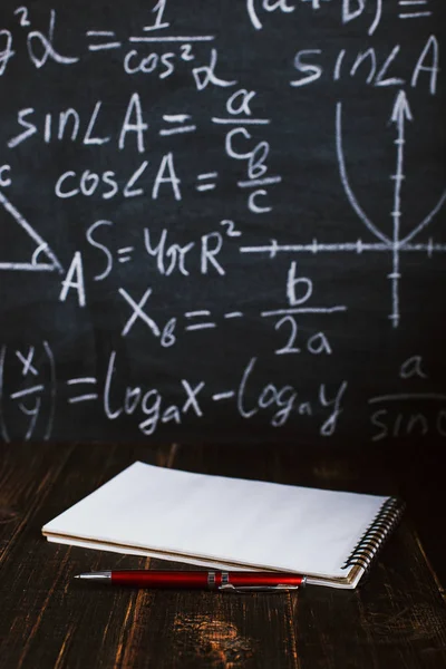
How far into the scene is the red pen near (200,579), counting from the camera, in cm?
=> 74.9 cm
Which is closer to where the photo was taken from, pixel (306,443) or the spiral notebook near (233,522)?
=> The spiral notebook near (233,522)
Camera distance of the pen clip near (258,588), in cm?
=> 74.6 cm
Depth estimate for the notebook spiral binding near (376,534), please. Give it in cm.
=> 79.7 cm
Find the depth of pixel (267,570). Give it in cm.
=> 76.2 cm
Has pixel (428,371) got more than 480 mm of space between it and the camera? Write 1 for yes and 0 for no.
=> 1
